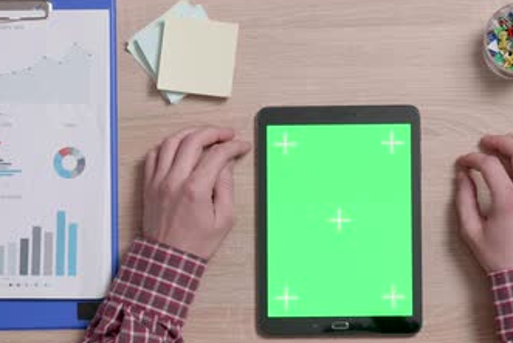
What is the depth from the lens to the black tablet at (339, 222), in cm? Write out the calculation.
Edge pixels: (337, 105), (337, 334)
Actual size across the line of sight ≈ 29.1 cm
Apparent size = 334 − 105 = 229 px
Focal length ≈ 750 px
Distance = focal length × actual size / apparent size = 750 × 29.1 / 229 = 95.3 cm
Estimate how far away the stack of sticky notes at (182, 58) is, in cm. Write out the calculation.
Edge pixels: (125, 49), (237, 49)
Actual size across the line of sight ≈ 14.4 cm
Apparent size = 237 − 125 = 112 px
Distance = focal length × actual size / apparent size = 750 × 14.4 / 112 = 96.4 cm
